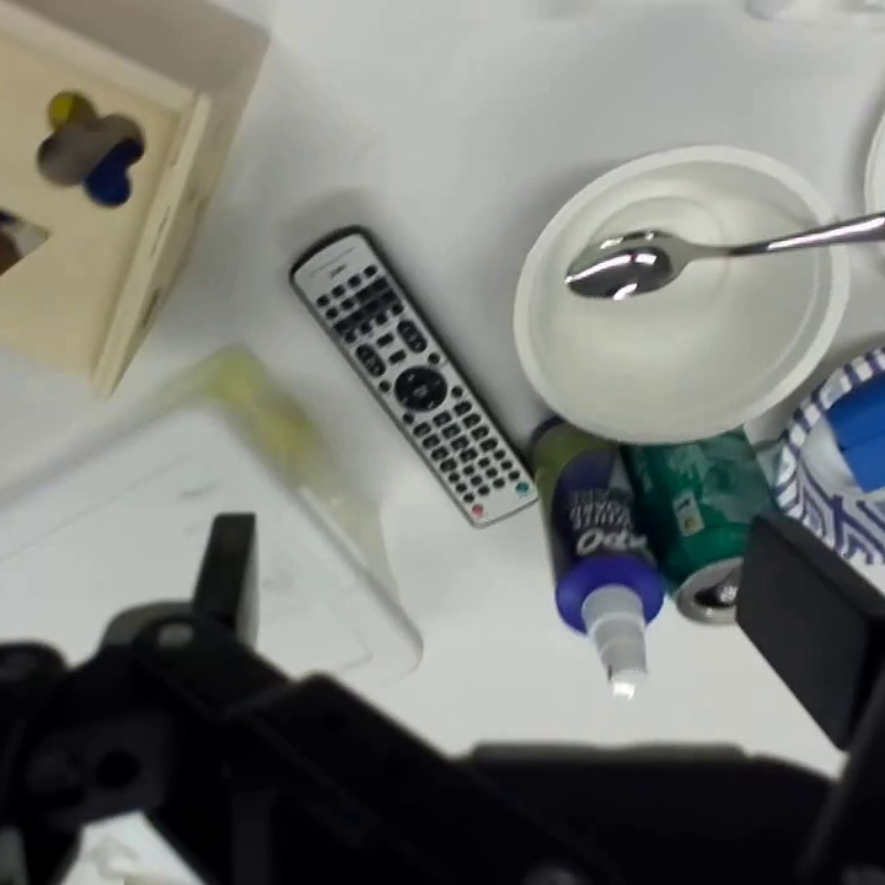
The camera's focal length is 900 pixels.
Prompt: will need to grip the remote at [346, 280], how wide is it
Measure in mm.
Response: 49 mm wide.

Prompt: The green can at [700, 481] is how far from the camera? Measure in mm.
Response: I'd estimate 459 mm.

Prompt: Estimate, in the real 3D scene, the distance from the green can at [700, 481] to the remote at [346, 280]. Measure in mm.
Response: Best guess: 210 mm.

